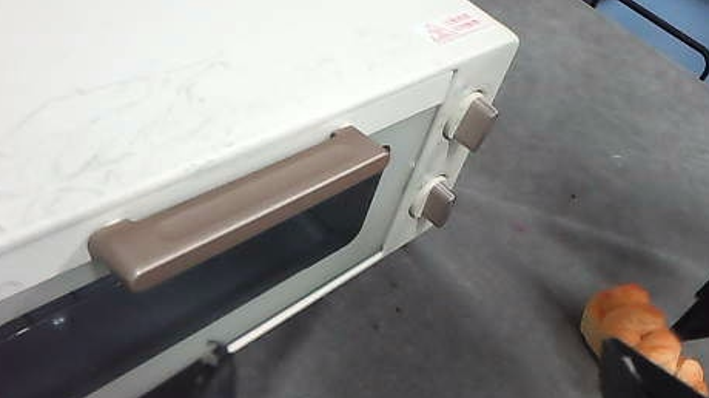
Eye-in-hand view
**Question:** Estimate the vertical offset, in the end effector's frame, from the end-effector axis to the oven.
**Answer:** 0.4 cm up.

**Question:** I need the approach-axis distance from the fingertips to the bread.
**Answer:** About 32.9 cm.

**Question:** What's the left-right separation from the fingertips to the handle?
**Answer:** 7.4 cm left.

